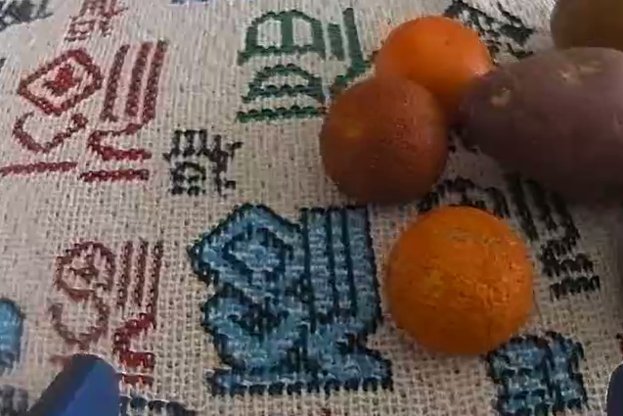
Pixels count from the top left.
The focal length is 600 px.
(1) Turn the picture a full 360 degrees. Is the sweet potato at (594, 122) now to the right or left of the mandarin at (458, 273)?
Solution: right
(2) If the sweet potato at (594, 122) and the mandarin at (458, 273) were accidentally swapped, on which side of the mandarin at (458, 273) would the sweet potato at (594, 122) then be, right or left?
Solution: left
